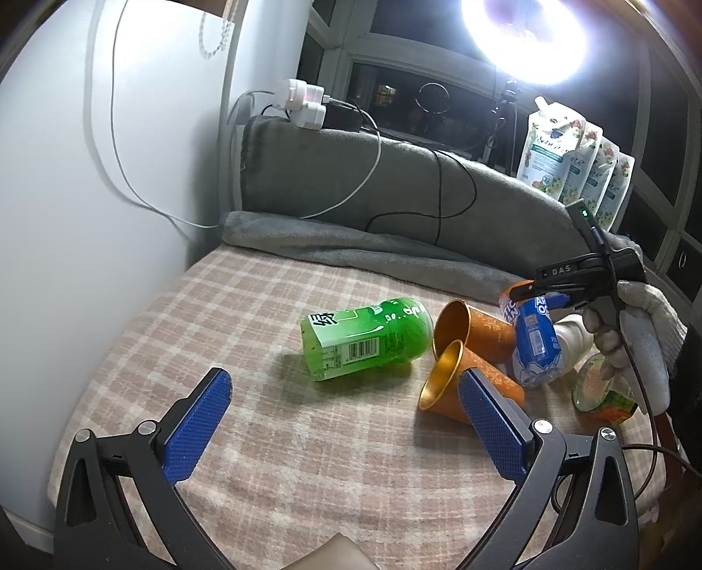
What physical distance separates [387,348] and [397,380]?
49mm

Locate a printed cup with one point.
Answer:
(603, 390)

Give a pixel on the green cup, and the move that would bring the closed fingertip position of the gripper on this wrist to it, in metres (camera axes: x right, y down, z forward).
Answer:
(367, 338), offset (0.018, 0.004, 0.095)

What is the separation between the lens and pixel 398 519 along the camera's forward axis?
143 mm

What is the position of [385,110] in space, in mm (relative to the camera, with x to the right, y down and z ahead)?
(167, -771, 956)

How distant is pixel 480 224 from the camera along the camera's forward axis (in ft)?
1.26

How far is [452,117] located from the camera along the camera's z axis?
2.994ft

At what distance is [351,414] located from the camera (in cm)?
21.8

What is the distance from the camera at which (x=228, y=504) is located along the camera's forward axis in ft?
0.43

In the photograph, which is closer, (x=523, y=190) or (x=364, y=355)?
(x=364, y=355)

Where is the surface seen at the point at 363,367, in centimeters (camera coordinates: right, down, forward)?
(1.5, 6.6, 22.9)

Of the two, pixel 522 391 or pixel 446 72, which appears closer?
pixel 522 391

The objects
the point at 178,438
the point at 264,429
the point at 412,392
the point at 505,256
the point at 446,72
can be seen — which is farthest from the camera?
the point at 446,72

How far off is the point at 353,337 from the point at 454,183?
0.29 metres

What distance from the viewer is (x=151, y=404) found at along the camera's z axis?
175mm

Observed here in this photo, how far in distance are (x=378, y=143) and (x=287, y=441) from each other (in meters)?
0.38

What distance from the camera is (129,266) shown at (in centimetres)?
26.6

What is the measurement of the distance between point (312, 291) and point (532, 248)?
37.5 cm

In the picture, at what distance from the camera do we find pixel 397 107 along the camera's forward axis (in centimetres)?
93.6
